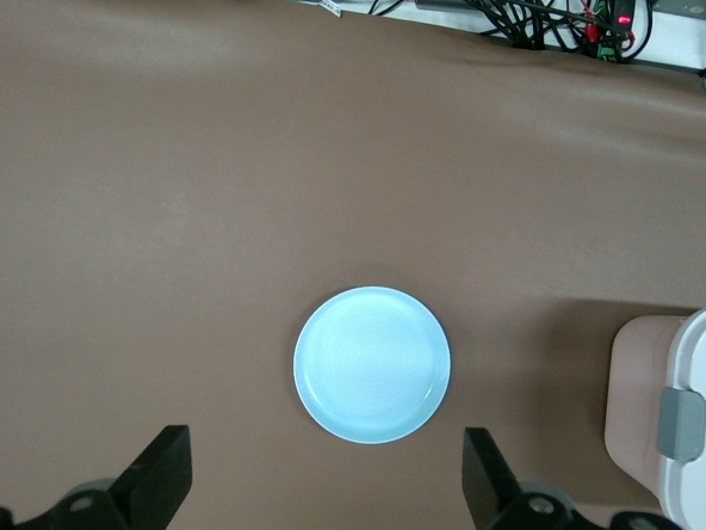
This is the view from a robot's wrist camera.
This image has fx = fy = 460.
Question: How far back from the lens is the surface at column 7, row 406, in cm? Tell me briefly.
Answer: Estimated at 53.6 cm.

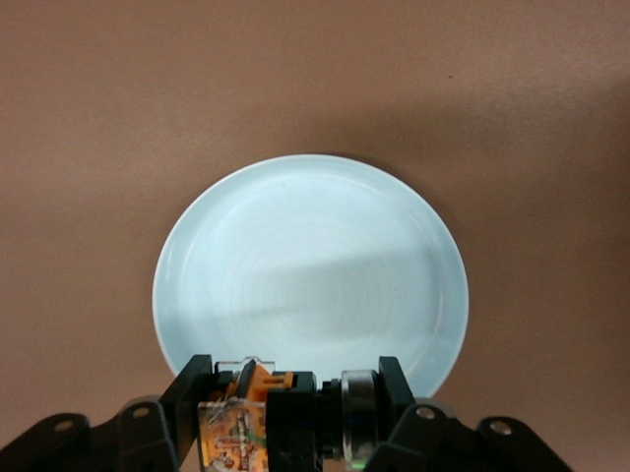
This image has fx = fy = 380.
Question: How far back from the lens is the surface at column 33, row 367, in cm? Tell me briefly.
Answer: Estimated at 25.7 cm.

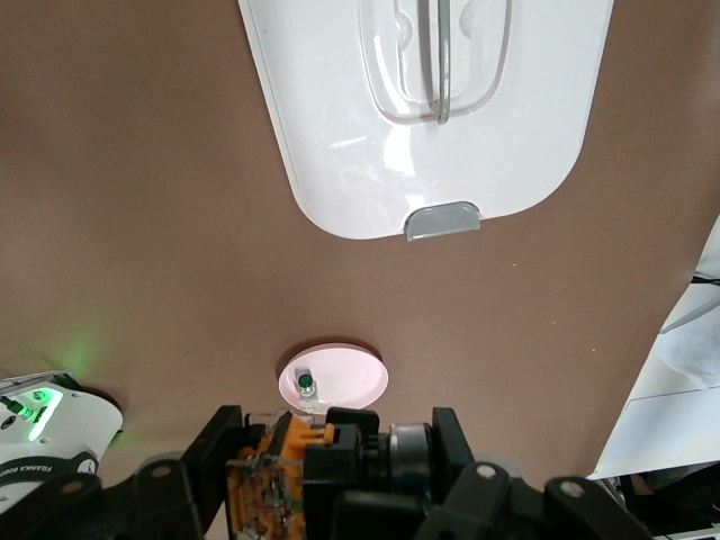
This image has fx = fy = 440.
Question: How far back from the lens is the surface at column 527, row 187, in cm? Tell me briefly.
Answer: Estimated at 35.9 cm.

